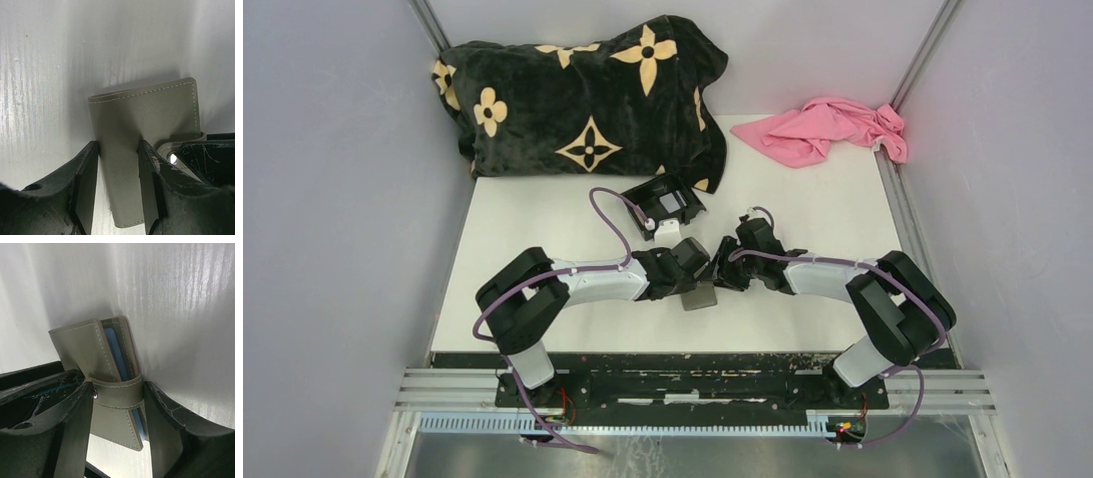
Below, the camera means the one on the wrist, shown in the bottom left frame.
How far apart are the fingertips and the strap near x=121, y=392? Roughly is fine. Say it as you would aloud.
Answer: one centimetre
